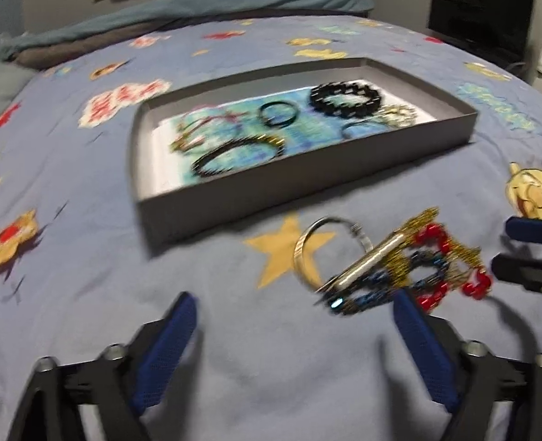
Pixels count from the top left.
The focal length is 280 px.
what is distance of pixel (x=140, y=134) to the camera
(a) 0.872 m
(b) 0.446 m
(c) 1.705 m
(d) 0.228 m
d
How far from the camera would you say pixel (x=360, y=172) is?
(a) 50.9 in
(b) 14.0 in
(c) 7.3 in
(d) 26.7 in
c
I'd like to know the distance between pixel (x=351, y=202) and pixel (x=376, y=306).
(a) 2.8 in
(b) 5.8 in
a
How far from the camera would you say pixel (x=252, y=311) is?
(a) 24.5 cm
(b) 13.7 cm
b
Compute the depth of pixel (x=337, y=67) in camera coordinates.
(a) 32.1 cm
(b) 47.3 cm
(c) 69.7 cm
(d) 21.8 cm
a
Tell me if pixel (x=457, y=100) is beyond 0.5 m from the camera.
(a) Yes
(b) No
b
